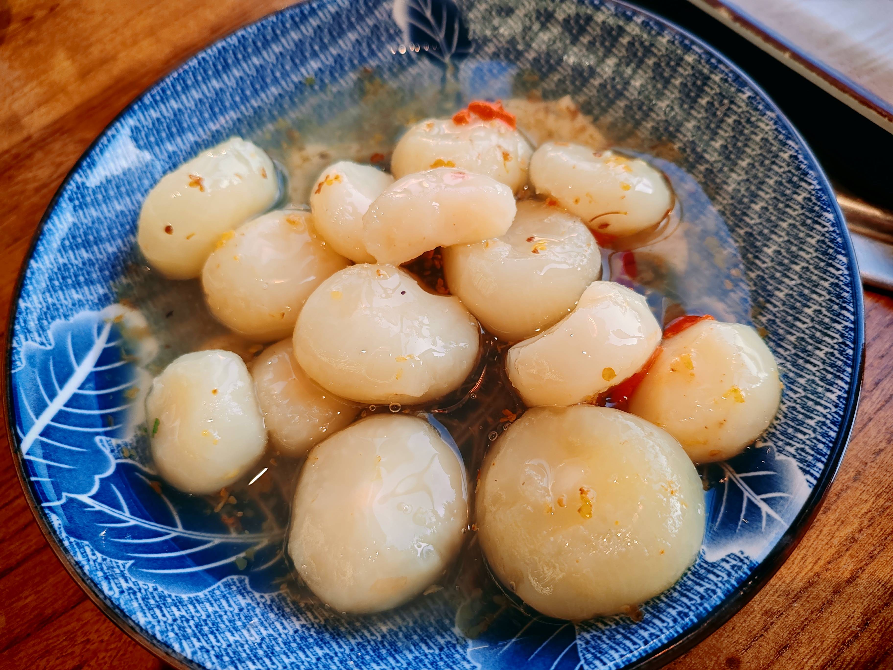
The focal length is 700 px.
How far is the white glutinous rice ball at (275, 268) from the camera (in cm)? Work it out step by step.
Edges: (310, 213), (220, 322)
True span ~ 3.3 cm
Span in pixels = sqrt((310 - 220)**2 + (322 - 213)**2) = 141 px
Depth = focal length * true span / span in pixels = 700 * 3.3 / 141 = 16.4 cm
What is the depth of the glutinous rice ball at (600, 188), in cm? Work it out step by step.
Edges: (529, 165), (671, 208)
True span ~ 3.6 cm
Span in pixels = sqrt((671 - 529)**2 + (208 - 165)**2) = 148 px
Depth = focal length * true span / span in pixels = 700 * 3.6 / 148 = 17.0 cm
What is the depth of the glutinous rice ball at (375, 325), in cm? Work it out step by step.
Edges: (292, 333), (479, 333)
True span ~ 4.0 cm
Span in pixels = 479 - 292 = 187 px
Depth = focal length * true span / span in pixels = 700 * 4.0 / 187 = 15.0 cm
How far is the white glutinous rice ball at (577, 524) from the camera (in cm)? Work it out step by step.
Edges: (475, 511), (704, 511)
True span ~ 4.3 cm
Span in pixels = 704 - 475 = 229 px
Depth = focal length * true span / span in pixels = 700 * 4.3 / 229 = 13.1 cm
